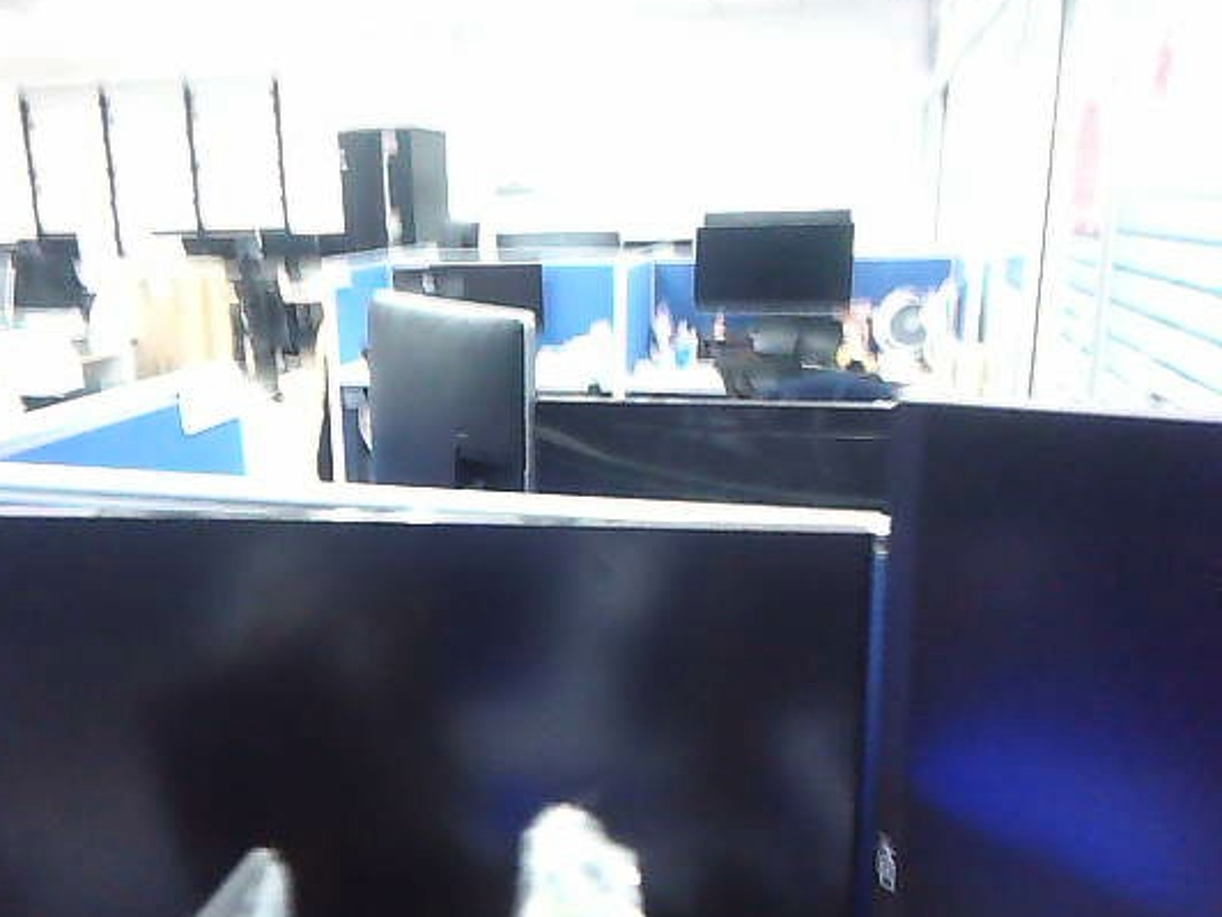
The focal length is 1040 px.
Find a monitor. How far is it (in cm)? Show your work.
Location: (770, 260)
Edges: (697, 263), (851, 263)
Apparent size = 851 - 697 = 154 px
Actual size ≈ 51.4 cm
Depth = focal length · actual size / apparent size = 1040 · 51.4 / 154 = 347.1 cm
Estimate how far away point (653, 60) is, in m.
4.597
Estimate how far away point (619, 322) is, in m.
3.900
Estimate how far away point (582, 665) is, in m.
0.646
